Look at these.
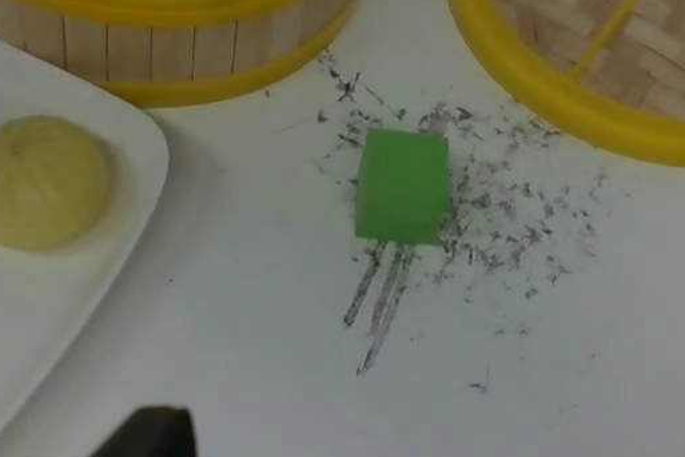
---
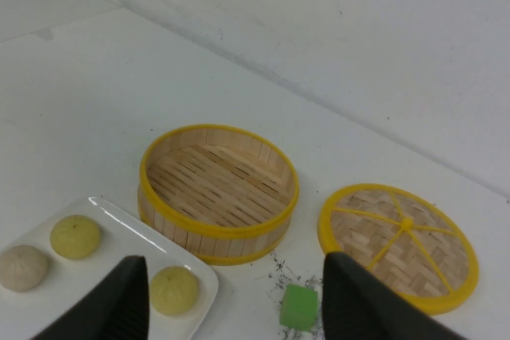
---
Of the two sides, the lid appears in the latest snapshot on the right.
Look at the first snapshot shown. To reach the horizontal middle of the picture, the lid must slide left.
